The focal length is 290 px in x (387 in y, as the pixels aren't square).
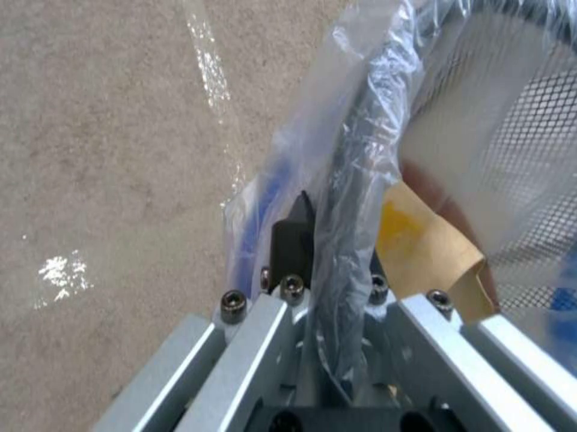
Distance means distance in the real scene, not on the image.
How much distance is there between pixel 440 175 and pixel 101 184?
0.42 meters

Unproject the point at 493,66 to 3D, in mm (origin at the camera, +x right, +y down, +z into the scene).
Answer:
(95, -51, 135)

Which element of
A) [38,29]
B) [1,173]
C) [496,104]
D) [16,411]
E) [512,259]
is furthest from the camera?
[38,29]

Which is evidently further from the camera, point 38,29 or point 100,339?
point 38,29

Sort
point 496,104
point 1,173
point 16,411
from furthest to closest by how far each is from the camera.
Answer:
point 1,173 → point 16,411 → point 496,104

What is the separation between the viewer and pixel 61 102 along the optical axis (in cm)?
41.4

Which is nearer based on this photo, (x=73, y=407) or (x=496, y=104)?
(x=496, y=104)

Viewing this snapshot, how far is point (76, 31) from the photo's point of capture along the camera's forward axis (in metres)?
0.45

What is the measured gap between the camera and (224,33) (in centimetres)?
54.9

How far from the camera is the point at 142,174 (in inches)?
17.03

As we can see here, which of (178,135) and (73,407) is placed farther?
(178,135)

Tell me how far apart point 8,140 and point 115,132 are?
12.2 centimetres

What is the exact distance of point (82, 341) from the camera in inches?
14.10

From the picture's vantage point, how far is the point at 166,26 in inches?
19.94

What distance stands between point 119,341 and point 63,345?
60 mm

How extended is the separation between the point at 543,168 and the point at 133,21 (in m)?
0.56

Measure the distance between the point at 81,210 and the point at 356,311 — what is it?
1.400 ft

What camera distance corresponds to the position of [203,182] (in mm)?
465

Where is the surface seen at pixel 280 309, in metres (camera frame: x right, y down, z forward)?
(-0.002, 0.020, 0.082)

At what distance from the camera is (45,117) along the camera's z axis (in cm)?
40.2

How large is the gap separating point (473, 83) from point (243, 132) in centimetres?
41.2

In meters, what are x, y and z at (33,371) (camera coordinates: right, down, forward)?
(-0.296, 0.137, 0.335)

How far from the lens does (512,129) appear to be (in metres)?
0.16
